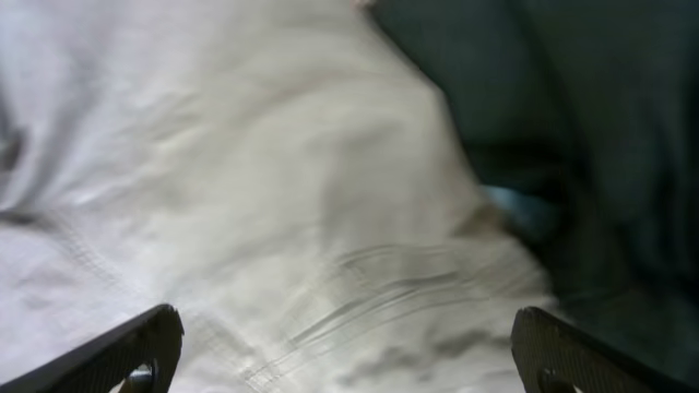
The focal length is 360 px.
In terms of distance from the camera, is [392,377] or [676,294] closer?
[676,294]

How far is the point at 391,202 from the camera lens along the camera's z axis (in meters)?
0.196

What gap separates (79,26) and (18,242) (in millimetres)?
200

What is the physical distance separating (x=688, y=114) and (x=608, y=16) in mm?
52

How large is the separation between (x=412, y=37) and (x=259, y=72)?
0.290 feet

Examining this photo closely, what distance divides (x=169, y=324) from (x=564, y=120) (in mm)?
174

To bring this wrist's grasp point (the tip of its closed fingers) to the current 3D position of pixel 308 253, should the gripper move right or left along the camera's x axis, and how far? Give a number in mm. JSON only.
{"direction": "left", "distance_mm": 23}

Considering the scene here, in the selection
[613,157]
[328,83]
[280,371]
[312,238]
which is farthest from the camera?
[280,371]

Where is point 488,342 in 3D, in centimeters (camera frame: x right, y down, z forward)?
(7.9, 8.2, 19.5)

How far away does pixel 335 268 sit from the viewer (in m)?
0.216

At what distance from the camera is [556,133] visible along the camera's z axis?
0.532 ft

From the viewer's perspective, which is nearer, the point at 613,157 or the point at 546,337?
the point at 546,337

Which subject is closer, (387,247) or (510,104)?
(510,104)

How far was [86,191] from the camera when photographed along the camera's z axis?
26.8 cm

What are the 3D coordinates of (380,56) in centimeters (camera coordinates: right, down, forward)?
(1.8, -7.1, 18.1)

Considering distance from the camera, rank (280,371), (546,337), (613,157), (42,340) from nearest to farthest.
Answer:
(546,337)
(613,157)
(280,371)
(42,340)

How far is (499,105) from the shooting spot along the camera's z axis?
168 millimetres

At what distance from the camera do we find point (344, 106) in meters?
0.193

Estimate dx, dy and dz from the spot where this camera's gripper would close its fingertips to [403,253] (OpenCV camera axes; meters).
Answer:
(0.033, -0.002, 0.106)

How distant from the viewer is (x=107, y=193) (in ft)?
0.857

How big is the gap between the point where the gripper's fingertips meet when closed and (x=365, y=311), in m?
0.127

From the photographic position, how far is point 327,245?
0.214m

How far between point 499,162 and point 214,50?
0.567 feet

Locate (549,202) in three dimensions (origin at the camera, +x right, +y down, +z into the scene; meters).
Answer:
(0.098, 0.004, 0.170)

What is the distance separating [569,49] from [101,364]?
0.193 meters

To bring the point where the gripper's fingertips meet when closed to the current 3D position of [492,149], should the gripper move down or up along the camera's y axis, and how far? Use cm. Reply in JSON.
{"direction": "up", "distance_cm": 5.7}

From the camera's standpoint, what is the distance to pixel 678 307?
0.532 ft
